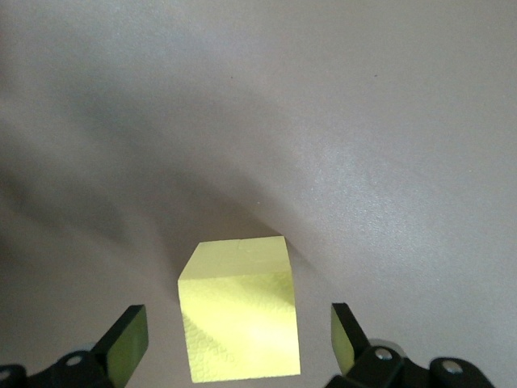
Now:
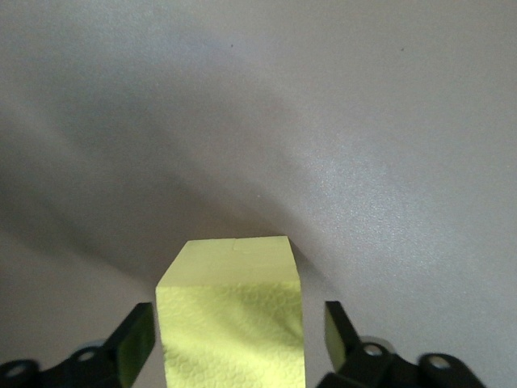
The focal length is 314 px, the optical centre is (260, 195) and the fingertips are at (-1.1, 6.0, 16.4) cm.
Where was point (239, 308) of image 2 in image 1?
[244, 295]
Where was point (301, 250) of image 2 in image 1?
[296, 247]
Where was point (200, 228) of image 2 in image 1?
[207, 227]
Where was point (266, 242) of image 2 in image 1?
[266, 241]
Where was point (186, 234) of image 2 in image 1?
[193, 231]
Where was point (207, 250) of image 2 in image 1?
[216, 249]
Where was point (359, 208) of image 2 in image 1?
[345, 211]
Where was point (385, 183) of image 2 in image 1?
[366, 188]
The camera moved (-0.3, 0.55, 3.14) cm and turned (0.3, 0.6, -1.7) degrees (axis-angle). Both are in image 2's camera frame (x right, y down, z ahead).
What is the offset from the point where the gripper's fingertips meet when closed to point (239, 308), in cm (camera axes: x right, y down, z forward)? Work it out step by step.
Same point in image 1: (244, 295)
Lens distortion: small
With the camera's turn undone = (244, 295) rotated by (-0.3, -0.6, 1.7) degrees = (238, 296)
Shift in y = 296 - 308 = -12 px
Pixels from centre = 296 - 195 = 101 px
Depth = (focal length * move down - pixels from centre * move ahead) / shift = (314 * 0.55 - 101 * 3.14) / (-12) = (172.7 - 317.14) / (-12) = -144.44 / (-12) = 12.0 cm
Right of the camera = (x - centre x) * depth / focal length = (239 - 260) * 12.0 / 314 = -0.8 cm
Down from the camera = (y - centre y) * depth / focal length = (308 - 195) * 12.0 / 314 = 4.3 cm
From the fingertips = (right, down, depth) - fingertips = (-0.8, 4.3, 12.0) - (-1.1, 6.0, 16.4) = (0.3, -1.7, -4.4) cm
Between the fingers? no
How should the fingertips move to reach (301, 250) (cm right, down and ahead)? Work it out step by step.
Same point in image 1: (296, 247)
Lens distortion: small
With the camera's turn undone = (296, 247) rotated by (-0.3, -0.6, 1.7) degrees = (291, 250)
Shift in x = 291 - 301 = -10 px
Pixels from centre = 291 - 260 = 31 px
Depth = (focal length * move right - pixels from centre * move ahead) / shift = (314 * (-0.3) - 31 * 3.14) / (-10) = (-94.2 - 97.34) / (-10) = -191.54 / (-10) = 19.2 cm
Right of the camera = (x - centre x) * depth / focal length = (301 - 260) * 19.2 / 314 = 2.5 cm
Down from the camera = (y - centre y) * depth / focal length = (250 - 195) * 19.2 / 314 = 3.4 cm
From the fingertips = (right, down, depth) - fingertips = (2.5, 3.4, 19.2) - (-1.1, 6.0, 16.4) = (3.6, -2.6, 2.8) cm
Between the fingers? no
